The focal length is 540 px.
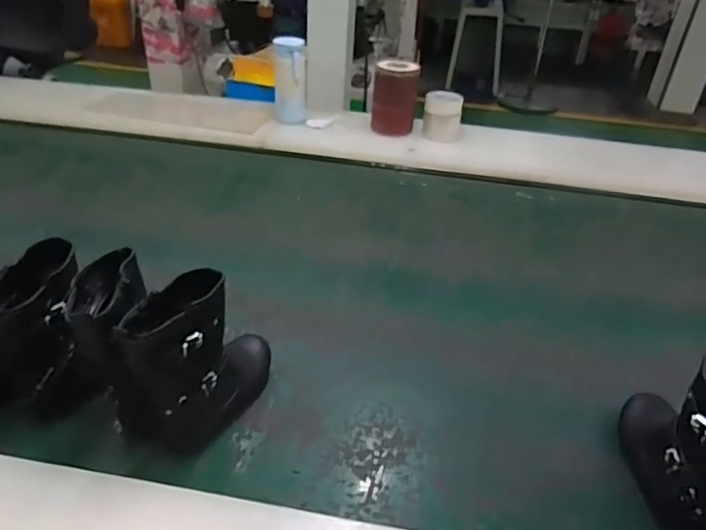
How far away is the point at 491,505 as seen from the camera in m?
0.538

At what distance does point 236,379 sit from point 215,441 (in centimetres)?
7.0

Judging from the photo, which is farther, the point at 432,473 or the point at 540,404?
the point at 540,404

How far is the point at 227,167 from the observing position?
1.202 meters

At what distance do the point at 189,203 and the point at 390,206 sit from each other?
394 mm

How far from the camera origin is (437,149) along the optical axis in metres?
1.241

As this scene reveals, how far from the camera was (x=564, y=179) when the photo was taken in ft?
4.104

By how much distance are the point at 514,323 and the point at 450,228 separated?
27.1cm

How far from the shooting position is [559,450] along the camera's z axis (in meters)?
0.604

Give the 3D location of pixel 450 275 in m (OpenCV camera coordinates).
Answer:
(0.160, 0.018, 0.884)

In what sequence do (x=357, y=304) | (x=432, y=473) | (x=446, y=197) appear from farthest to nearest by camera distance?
(x=446, y=197) > (x=357, y=304) > (x=432, y=473)

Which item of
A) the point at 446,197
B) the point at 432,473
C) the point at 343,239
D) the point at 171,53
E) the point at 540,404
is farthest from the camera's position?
the point at 171,53

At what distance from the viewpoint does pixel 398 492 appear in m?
0.548

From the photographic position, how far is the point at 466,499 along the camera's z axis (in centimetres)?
54.4

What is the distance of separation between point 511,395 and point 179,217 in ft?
2.157

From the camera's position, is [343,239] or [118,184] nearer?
[343,239]

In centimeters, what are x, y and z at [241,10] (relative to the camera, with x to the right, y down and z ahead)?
(-43.5, -99.4, 210.0)

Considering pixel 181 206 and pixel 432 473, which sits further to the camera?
pixel 181 206

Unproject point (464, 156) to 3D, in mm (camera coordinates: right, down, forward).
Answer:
(256, -249, 1237)

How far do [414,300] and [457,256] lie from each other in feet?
0.483

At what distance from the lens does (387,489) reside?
1.804 feet

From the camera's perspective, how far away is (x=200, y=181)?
114.1 cm

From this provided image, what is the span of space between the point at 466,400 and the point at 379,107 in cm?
76.8
